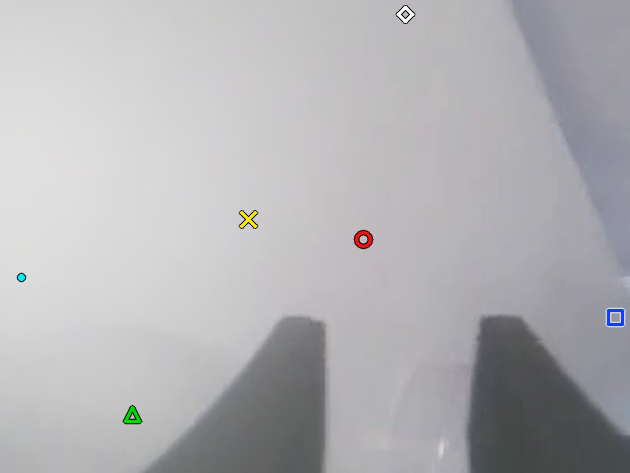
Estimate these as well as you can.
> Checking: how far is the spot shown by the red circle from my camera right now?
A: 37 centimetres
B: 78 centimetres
A: 37 centimetres
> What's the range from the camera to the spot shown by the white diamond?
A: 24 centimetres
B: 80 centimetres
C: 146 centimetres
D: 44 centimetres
D: 44 centimetres
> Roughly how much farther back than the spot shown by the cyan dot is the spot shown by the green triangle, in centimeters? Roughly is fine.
3 centimetres
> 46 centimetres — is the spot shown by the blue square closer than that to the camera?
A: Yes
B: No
B: No
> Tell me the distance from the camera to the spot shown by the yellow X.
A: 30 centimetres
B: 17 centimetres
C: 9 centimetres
A: 30 centimetres
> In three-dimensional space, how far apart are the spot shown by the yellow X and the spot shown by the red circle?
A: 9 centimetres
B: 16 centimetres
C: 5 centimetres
A: 9 centimetres
